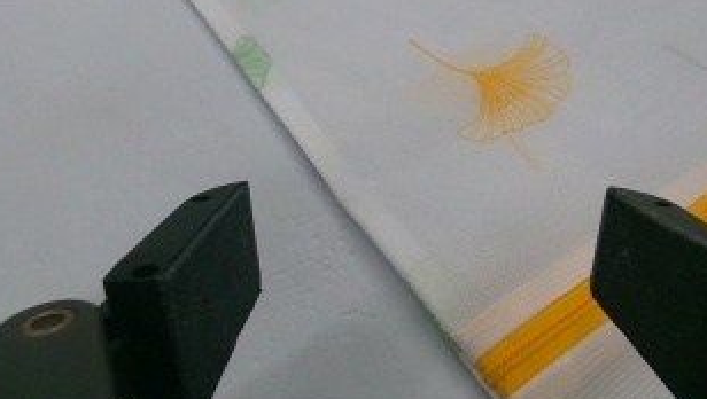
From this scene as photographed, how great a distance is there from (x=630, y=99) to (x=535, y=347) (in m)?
0.105

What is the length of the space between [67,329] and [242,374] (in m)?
0.070

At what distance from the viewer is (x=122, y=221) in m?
0.164

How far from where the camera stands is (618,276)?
9.4 centimetres

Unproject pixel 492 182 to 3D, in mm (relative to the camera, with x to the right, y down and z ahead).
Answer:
(46, -6, 163)

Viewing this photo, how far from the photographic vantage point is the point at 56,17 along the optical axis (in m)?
0.224

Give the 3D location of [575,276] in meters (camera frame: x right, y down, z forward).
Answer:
(0.066, 0.023, 0.142)

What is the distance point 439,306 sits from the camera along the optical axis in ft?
0.458

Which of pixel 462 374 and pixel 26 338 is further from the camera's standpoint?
pixel 462 374

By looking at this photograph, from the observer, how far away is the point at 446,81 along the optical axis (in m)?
0.190

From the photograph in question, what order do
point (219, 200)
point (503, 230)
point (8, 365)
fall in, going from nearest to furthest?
point (8, 365), point (219, 200), point (503, 230)

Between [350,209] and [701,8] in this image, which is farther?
[701,8]

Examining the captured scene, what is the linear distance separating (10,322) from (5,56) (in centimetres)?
18.0

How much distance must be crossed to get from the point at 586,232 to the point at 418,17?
0.115 metres

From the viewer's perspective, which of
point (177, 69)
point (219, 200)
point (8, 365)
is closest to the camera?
point (8, 365)

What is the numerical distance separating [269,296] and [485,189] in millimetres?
76

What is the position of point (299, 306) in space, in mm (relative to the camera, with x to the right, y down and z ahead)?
(-15, 31, 144)

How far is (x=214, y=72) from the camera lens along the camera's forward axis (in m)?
0.200

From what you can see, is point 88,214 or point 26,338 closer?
point 26,338

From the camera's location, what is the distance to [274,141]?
0.179 metres

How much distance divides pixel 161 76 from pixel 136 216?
2.52 inches

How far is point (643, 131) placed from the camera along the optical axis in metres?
0.170

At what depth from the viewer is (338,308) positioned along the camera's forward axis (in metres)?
0.142
